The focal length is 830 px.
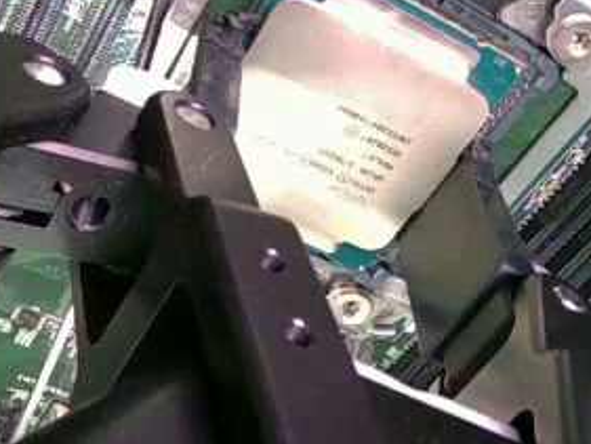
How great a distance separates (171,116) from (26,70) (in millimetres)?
19

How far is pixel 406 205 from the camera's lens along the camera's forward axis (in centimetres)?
15.4

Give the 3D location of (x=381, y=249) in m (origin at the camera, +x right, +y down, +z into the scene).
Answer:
(0.017, 0.005, 0.165)

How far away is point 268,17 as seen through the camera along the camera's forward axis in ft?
0.444

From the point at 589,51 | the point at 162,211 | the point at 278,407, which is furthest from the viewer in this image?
the point at 589,51

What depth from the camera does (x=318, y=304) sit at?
0.084m

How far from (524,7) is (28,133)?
3.42 inches

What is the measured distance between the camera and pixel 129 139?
0.111m

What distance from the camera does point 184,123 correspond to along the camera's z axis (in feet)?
0.352

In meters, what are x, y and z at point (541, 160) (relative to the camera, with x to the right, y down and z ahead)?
(0.047, -0.012, 0.159)

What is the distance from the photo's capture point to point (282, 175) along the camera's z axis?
15.0 cm

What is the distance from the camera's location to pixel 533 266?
0.128 metres

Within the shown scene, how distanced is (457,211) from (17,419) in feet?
0.407

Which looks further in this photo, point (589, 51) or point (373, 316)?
point (373, 316)

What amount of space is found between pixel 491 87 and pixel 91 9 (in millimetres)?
71

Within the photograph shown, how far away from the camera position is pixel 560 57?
0.463 feet

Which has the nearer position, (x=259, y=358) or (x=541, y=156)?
(x=259, y=358)

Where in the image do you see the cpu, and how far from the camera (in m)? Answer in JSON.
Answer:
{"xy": [348, 127], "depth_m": 0.145}
